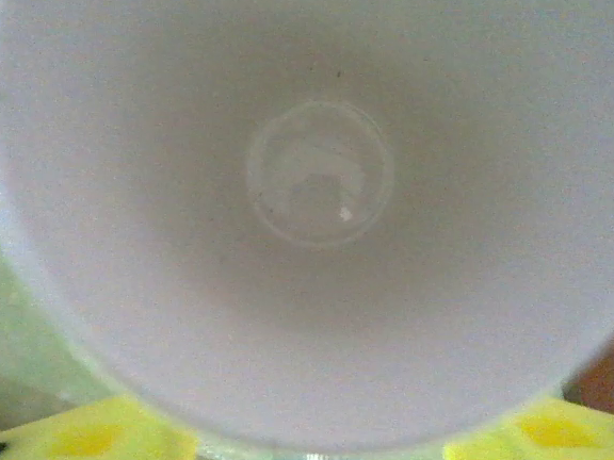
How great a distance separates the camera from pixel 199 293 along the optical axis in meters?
0.065

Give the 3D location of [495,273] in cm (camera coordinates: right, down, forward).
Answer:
(2.8, 0.6, 6.0)

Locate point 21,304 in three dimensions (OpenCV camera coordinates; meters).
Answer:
(-0.107, 0.028, 0.155)

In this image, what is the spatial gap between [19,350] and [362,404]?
0.514 ft

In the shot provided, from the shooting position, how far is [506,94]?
6.6 cm

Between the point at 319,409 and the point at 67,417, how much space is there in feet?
0.161

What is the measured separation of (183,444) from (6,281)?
0.372 ft

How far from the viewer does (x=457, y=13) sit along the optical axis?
6.6 centimetres

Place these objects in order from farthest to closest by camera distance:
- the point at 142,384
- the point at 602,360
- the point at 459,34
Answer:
the point at 602,360 → the point at 459,34 → the point at 142,384

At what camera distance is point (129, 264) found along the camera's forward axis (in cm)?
5.8

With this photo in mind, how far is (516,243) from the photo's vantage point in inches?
2.40

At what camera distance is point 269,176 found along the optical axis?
0.142 metres

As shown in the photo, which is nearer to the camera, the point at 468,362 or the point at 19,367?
the point at 468,362

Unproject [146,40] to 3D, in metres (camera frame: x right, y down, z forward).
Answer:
(-0.025, -0.030, 0.065)

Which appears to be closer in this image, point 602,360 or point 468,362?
point 468,362

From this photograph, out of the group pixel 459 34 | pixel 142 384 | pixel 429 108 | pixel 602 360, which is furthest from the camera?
pixel 602 360

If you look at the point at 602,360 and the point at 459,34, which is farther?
the point at 602,360

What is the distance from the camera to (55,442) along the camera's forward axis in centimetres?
6.8

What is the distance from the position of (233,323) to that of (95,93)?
0.128 ft

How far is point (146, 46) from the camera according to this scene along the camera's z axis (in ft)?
0.215

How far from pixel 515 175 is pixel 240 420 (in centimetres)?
5.5

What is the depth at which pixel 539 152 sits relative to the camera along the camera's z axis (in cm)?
6.1

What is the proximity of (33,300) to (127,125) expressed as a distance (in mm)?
123
